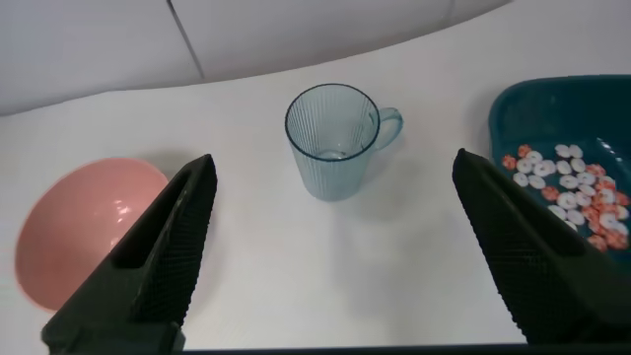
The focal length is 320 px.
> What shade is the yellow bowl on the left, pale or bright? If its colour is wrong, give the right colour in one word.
Pink
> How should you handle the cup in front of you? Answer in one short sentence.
Grip it gently around its sides and keep it upright, as it might be breakable.
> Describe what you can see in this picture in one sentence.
Between two black gripper fingers, a see-through bluish cup with a handle stands on a white surface, with a pink bowl to the left and a dark teal tray with white and orange flower shapes to the right.
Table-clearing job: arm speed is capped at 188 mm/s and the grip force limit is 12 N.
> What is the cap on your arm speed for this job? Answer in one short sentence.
My arm speed is capped at 188 mm/s.
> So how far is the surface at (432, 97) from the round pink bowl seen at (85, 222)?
44.3 cm
